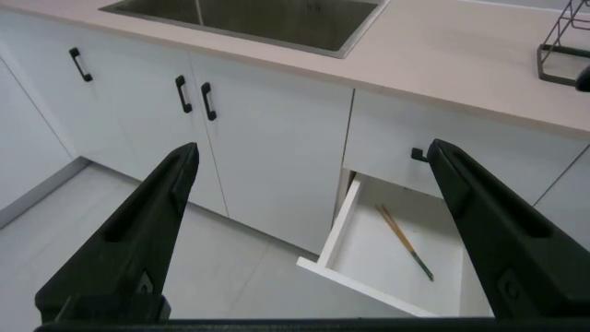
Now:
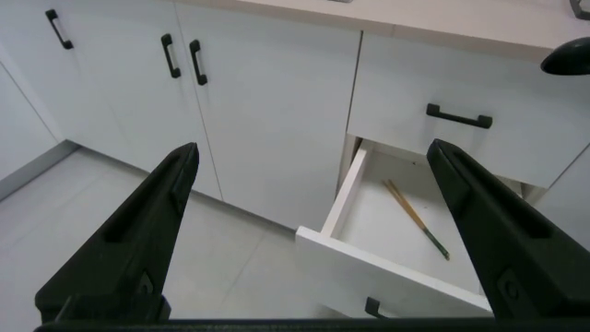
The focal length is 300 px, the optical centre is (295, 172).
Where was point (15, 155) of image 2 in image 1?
[34, 172]
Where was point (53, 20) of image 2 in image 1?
[75, 57]
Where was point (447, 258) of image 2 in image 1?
[432, 280]
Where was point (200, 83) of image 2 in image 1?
[210, 118]
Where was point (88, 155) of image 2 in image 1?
[100, 170]
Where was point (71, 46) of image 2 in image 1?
[90, 79]
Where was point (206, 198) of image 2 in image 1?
[213, 214]
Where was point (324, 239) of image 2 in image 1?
[319, 269]
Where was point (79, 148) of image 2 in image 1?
[91, 164]
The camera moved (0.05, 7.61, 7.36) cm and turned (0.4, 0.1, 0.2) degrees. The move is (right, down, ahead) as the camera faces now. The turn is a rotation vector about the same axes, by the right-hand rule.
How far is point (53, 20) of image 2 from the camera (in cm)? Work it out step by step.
Match in image 1: (75, 57)
Lens distortion: small
With the camera's turn undone = (75, 57) rotated by (-0.4, -0.1, -0.2) degrees = (74, 60)
Parallax in y = 60 - 20 = 40 px
Pixels from centre = 60 - 172 = -112 px
Depth = (focal length × move down - pixels from centre × move ahead) / parallax = (300 × 7.61 - (-112) × 7.36) / 40 = (2283 - (-824.32)) / 40 = 3107.32 / 40 = 77.7 cm
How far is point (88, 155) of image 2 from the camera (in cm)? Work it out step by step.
Match in image 1: (100, 170)
Lens distortion: small
With the camera's turn undone = (100, 170) rotated by (-0.4, -0.1, -0.2) degrees = (99, 173)
Parallax in y = 173 - 155 = 18 px
Pixels from centre = 173 - 172 = 1 px
Depth = (focal length × move down - pixels from centre × move ahead) / parallax = (300 × 7.61 - 1 × 7.36) / 18 = (2283 - 7.36) / 18 = 2275.64 / 18 = 126.4 cm
